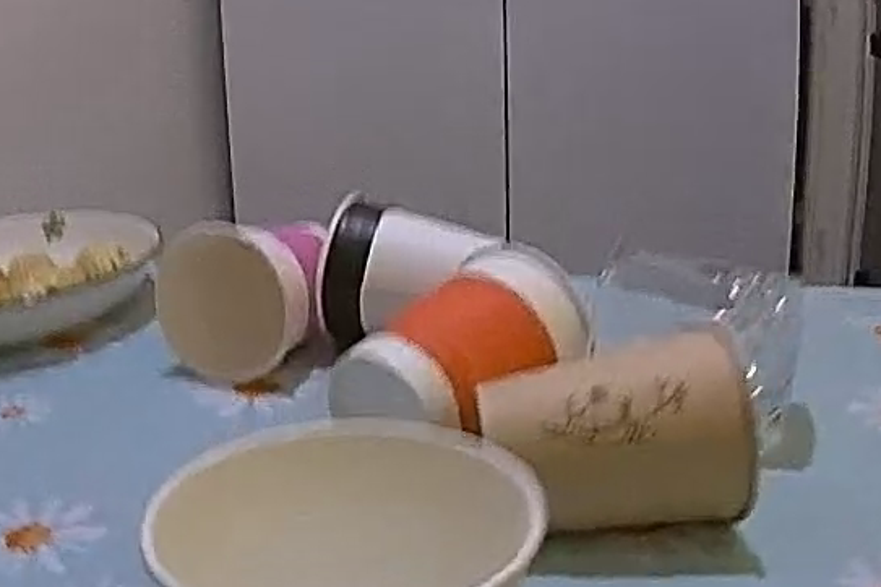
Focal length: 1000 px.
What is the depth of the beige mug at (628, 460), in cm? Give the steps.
Real size ~ 5.8 cm
Opposite edges: (600, 355), (646, 524)
Apparent size = sqrt((646 - 600)**2 + (524 - 355)**2) = 175 px
Distance from the camera = focal length * real size / apparent size = 1000 * 5.8 / 175 = 33.1 cm
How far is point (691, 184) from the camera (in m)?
1.627
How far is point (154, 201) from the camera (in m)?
1.582
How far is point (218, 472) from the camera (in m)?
0.207
